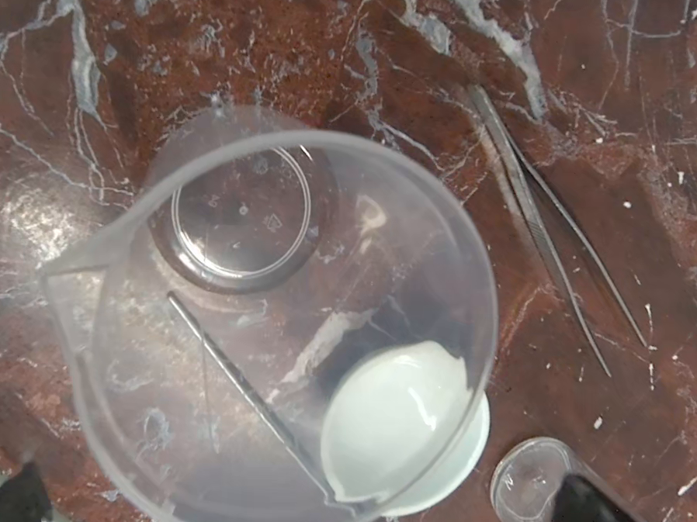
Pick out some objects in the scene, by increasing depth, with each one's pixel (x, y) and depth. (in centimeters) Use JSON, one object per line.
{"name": "metal tweezers", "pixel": [518, 169], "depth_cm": 19.9}
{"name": "thin metal rod", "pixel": [517, 184], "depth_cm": 20.1}

